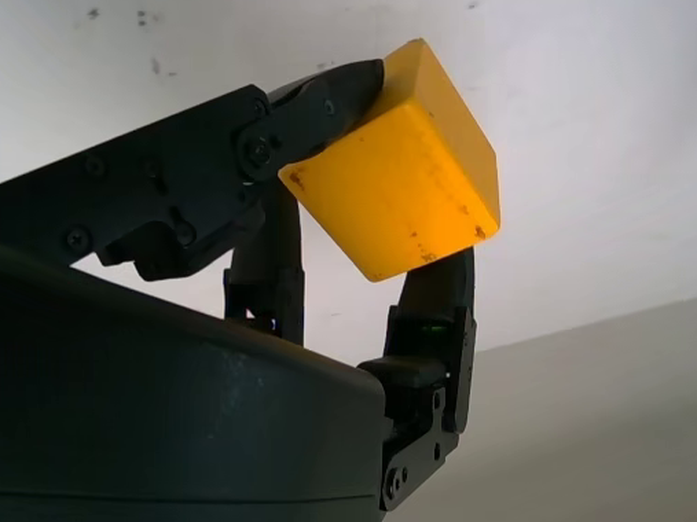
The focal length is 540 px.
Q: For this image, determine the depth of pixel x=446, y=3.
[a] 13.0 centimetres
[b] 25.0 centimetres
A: [b] 25.0 centimetres
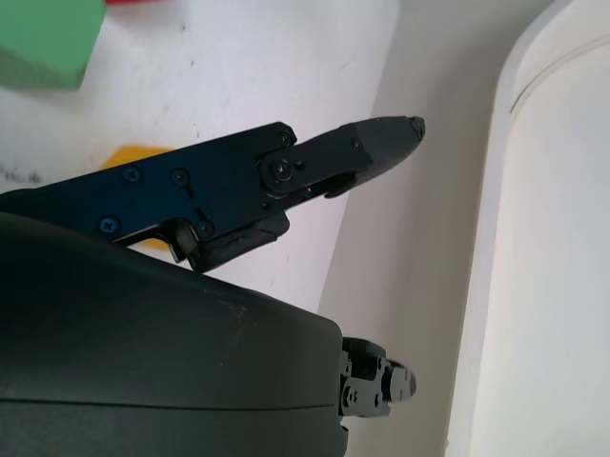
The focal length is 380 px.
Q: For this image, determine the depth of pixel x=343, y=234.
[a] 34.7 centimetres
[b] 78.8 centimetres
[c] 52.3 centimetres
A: [b] 78.8 centimetres
